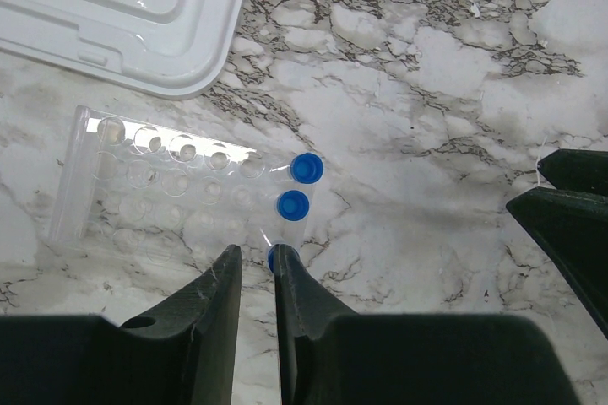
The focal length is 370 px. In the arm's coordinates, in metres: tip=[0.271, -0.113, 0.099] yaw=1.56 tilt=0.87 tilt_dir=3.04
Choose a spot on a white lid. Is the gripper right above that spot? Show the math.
White lid: at (149, 44)
Spot straight below the gripper: (250, 234)
Gap right in the image: about -0.059 m
Gap up in the image: about 0.112 m
Image right, in the arm's axes = (cos(yaw), sin(yaw)) = (cos(1.56), sin(1.56)) = (0.011, 1.000)
Image up, in the arm's axes = (-sin(yaw), cos(yaw)) = (-1.000, 0.011)
Move = gap right * image right + gap up * image up = -0.059 * (0.011, 1.000) + 0.112 * (-1.000, 0.011) = (-0.113, -0.058) m
New position = tip + move = (0.271, -0.113) + (-0.113, -0.058) = (0.158, -0.171) m
Distance to move = sqrt((-0.113)^2 + (-0.058)^2) = 0.127 m
Lined up (within 0.02 m)? 0.127 >= 0.02, so no
